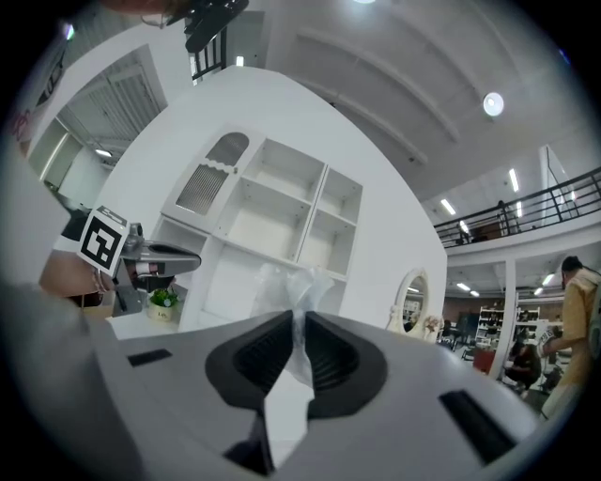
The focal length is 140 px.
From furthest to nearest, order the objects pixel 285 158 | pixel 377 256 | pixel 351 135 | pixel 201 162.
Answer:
pixel 351 135, pixel 377 256, pixel 285 158, pixel 201 162

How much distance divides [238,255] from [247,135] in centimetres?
69.7

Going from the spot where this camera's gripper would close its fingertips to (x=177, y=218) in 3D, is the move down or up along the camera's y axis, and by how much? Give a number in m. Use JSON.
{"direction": "up", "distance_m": 0.154}

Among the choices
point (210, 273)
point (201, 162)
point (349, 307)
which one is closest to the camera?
point (201, 162)

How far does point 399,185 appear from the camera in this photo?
4.532 ft

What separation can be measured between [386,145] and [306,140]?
4220mm

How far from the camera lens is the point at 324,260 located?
3.089 ft

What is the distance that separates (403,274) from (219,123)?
2122 millimetres

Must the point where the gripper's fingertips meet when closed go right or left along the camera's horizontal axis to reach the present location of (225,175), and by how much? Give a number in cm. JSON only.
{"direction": "left", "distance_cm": 35.8}

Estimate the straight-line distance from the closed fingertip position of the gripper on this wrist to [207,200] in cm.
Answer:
66.1

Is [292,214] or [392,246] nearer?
[292,214]

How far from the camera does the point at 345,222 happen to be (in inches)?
30.21

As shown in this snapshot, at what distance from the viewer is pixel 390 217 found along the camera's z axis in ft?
4.00

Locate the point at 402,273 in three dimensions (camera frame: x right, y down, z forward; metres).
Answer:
(0.956, 0.311, 1.164)

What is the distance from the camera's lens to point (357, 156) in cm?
123.9

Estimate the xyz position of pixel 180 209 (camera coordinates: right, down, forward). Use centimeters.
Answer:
(-54.2, -14.4, 51.6)

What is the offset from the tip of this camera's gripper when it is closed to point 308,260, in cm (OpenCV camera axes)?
(5.2, 7.4, 80.5)

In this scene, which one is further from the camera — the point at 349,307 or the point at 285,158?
the point at 349,307

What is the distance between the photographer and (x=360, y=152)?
126.9 centimetres

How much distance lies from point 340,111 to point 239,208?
456.9 cm

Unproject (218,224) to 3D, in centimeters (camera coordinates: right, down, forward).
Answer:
(-38.0, -7.4, 59.1)

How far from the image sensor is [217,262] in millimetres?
750

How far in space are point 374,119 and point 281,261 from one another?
517.5 centimetres

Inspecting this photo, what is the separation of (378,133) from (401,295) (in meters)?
4.79

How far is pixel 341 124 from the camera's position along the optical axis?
1.29m

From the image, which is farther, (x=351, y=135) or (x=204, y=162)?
(x=351, y=135)

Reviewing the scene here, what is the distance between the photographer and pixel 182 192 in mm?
531
